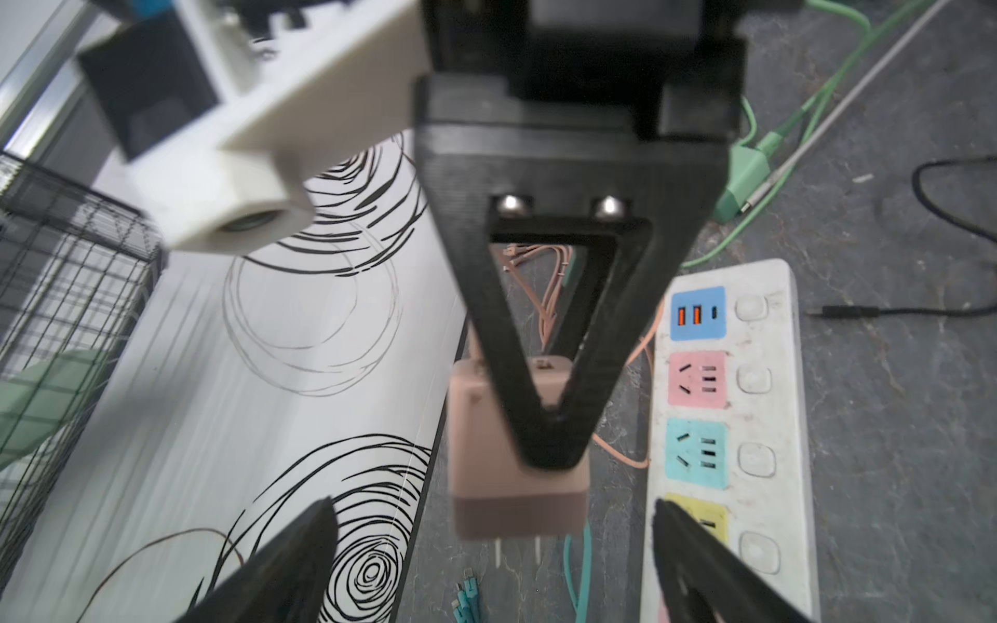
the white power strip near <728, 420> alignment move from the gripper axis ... Right by 13.8 centimetres and down by 5.7 centimetres.
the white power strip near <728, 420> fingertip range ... 17.6 centimetres.
